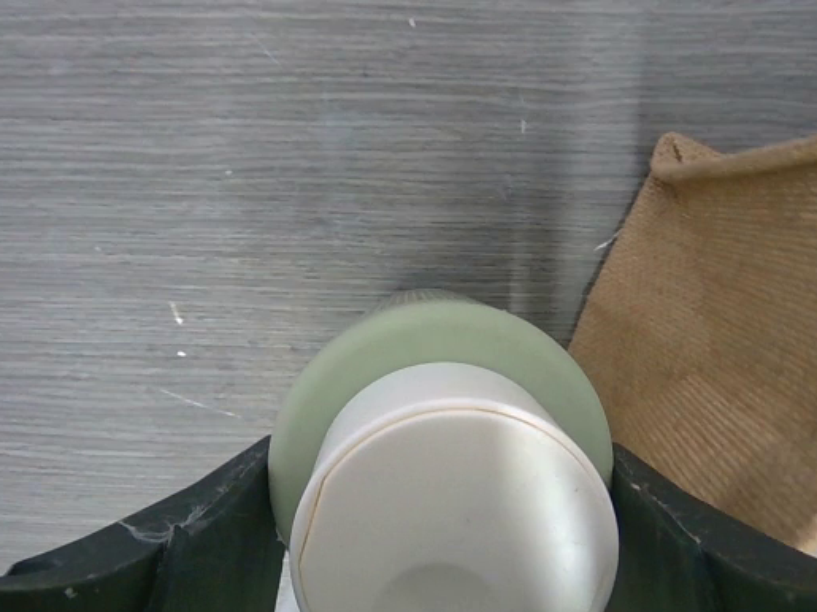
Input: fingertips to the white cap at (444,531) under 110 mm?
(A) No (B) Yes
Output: B
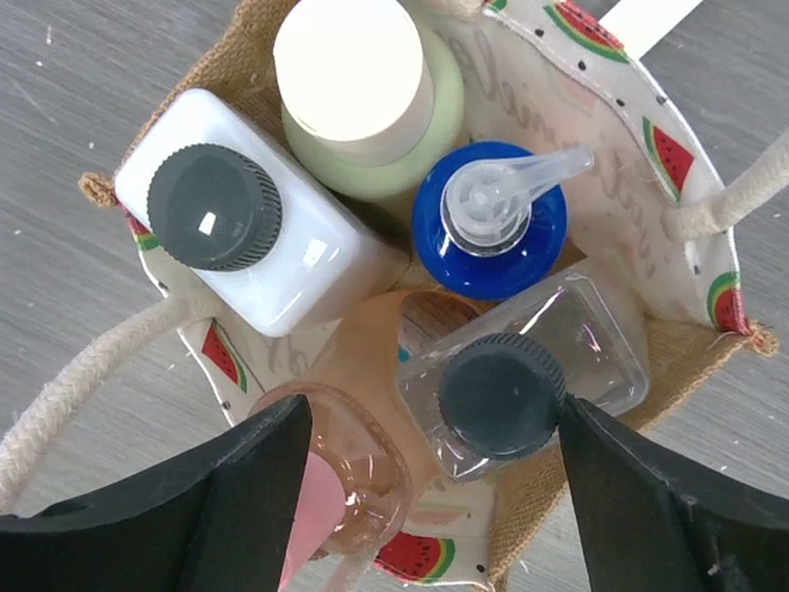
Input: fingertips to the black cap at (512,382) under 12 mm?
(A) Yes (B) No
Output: B
